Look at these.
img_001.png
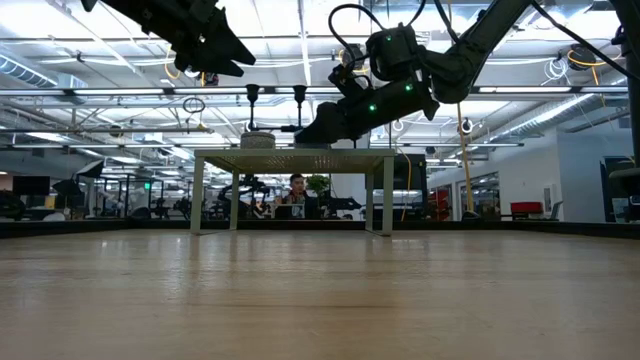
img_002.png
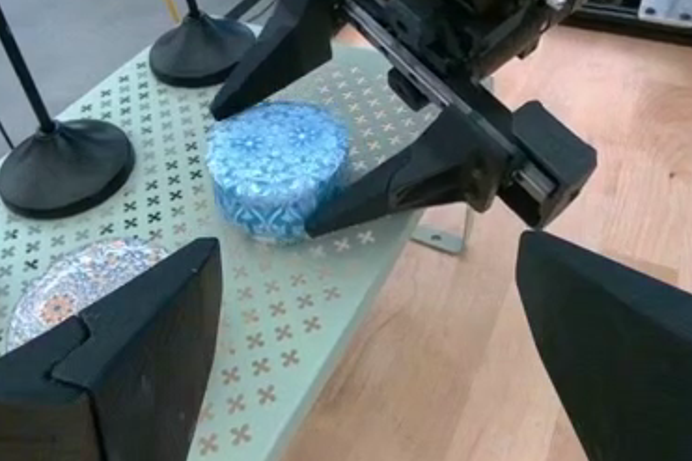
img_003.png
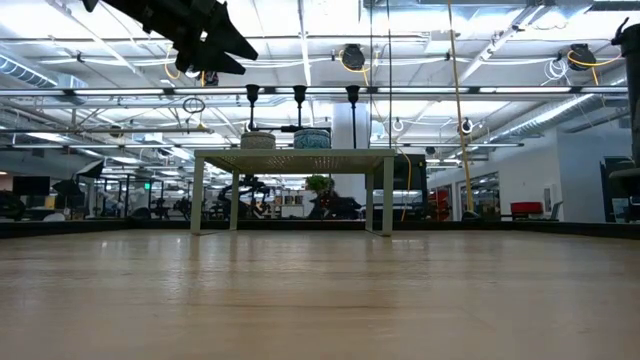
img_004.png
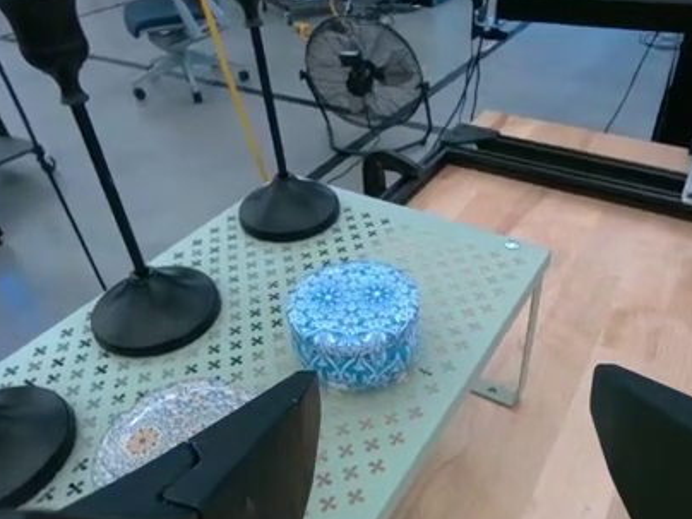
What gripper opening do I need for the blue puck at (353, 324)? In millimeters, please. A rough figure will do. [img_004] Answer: 58 mm
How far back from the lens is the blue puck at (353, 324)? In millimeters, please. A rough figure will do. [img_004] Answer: 245 mm
